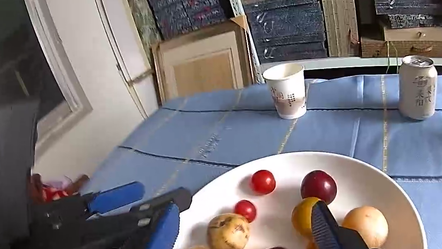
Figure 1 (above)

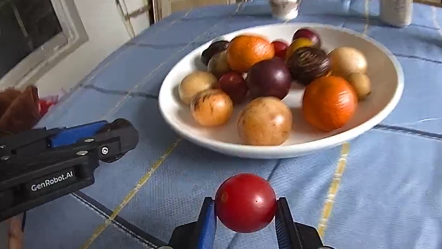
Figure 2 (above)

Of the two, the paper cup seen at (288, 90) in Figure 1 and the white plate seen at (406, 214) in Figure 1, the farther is the paper cup.
